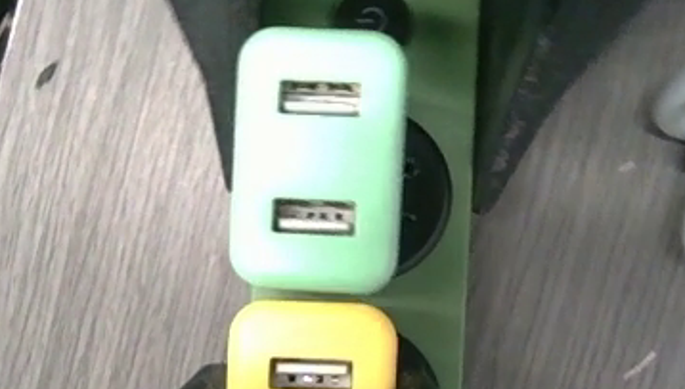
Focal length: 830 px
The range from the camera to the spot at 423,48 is 0.18 meters.
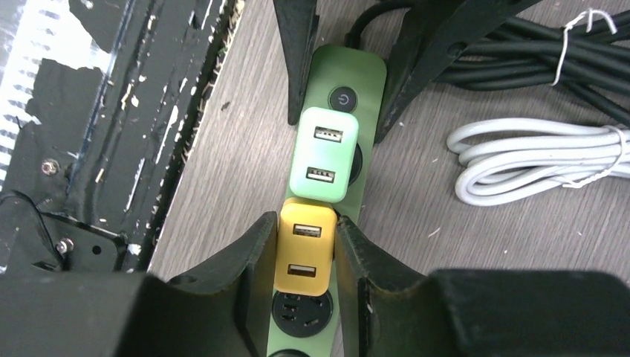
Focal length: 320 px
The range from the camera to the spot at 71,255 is 0.22 meters.
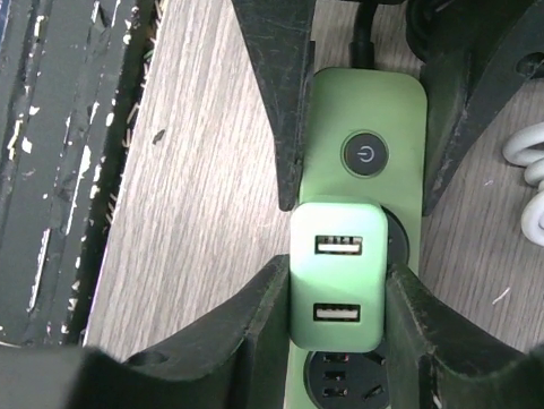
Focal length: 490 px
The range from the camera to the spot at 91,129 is 0.24 meters.
